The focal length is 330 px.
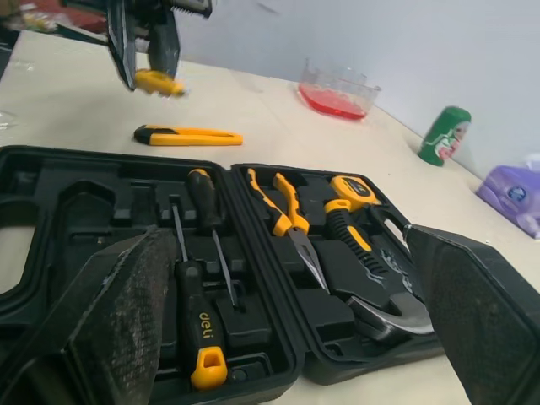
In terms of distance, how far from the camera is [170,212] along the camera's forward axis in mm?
275

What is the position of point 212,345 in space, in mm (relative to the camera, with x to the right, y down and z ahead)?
(-32, 81, 188)

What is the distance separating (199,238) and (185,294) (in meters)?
0.057

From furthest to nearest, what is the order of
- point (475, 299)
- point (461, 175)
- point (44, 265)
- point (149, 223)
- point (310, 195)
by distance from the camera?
point (461, 175) → point (310, 195) → point (149, 223) → point (44, 265) → point (475, 299)

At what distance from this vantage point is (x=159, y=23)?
0.259 meters

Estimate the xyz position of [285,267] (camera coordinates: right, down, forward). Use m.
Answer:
(0.013, 0.050, 0.259)

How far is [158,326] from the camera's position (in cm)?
8.1

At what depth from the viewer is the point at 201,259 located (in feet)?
0.793

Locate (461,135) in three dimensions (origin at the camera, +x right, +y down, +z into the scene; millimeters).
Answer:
(397, -135, 686)

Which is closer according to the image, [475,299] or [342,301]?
[475,299]

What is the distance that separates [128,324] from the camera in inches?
2.57

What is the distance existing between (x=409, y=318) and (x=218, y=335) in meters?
0.148

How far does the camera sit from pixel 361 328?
9.50 inches

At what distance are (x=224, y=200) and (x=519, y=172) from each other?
0.578 metres

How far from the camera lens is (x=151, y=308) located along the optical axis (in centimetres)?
7.8

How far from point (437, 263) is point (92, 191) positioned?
0.878 ft

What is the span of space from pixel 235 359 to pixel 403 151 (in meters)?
0.616

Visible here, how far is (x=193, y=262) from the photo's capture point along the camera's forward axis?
23.3 cm

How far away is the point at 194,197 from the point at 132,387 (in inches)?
9.38

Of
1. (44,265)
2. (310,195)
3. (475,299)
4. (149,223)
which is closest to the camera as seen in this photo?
(475,299)

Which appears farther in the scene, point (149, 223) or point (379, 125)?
point (379, 125)

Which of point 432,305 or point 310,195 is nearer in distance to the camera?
point 432,305

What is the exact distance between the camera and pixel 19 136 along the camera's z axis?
33.0 centimetres
